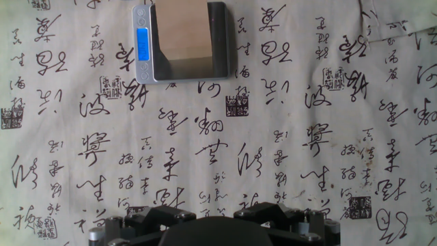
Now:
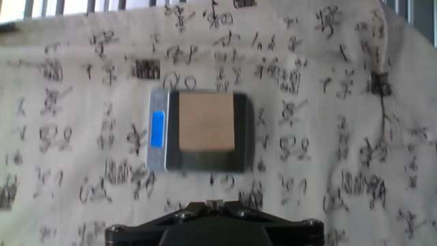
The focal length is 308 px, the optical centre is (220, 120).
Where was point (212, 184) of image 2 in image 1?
[199, 92]
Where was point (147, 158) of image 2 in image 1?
[136, 71]
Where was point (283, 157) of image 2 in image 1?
[265, 62]
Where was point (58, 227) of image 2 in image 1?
[64, 139]
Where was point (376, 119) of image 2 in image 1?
[354, 16]
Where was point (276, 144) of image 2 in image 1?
[257, 50]
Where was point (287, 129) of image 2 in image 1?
[268, 34]
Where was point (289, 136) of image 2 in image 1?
[270, 41]
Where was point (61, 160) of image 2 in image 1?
[58, 80]
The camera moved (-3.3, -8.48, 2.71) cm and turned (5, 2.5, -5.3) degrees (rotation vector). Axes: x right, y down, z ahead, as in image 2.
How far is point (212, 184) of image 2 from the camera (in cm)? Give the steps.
Match in image 1: (199, 92)
Lens distortion: small
Without the rotation = (199, 92) rotated by (-5, -2.5, 5.3) degrees = (187, 116)
Disparity in y = 116 - 184 = -68 px
Pixels from centre = 116 - 120 = -4 px
Depth = (focal length * move down - pixels from centre * move ahead) / disparity = (308 * (-8.48) - (-4) * 2.71) / (-68) = (-2611.84 - (-10.84)) / (-68) = -2601 / (-68) = 38.2 cm
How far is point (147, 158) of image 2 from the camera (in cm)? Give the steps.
Match in image 1: (136, 71)
Lens distortion: small
Without the rotation = (136, 71) rotated by (-5, -2.5, 5.3) degrees = (126, 90)
Disparity in y = 90 - 158 = -68 px
Pixels from centre = 90 - 120 = -30 px
Depth = (focal length * move down - pixels from centre * move ahead) / disparity = (308 * (-8.48) - (-30) * 2.71) / (-68) = (-2611.84 - (-81.3)) / (-68) = -2530.54 / (-68) = 37.2 cm
